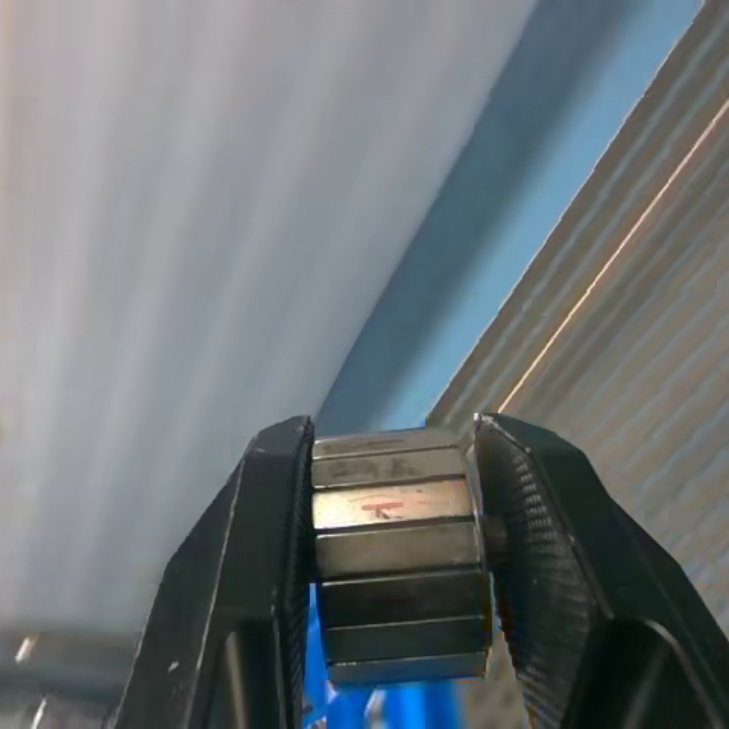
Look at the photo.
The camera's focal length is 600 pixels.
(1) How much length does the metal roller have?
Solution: 3 centimeters
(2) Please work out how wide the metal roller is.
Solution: 2 centimeters
